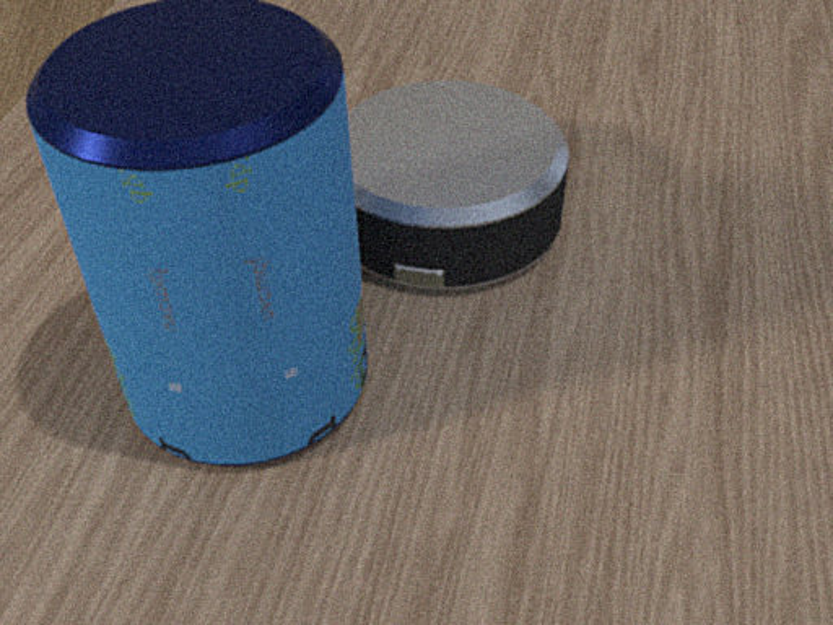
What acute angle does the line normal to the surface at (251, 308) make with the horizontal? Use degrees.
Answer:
0
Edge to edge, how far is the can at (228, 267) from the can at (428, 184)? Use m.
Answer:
0.020
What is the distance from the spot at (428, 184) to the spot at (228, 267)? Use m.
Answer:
0.107
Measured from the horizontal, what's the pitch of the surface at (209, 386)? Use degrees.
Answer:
90
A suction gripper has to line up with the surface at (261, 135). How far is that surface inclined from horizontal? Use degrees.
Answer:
45
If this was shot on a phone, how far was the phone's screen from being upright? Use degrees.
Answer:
44
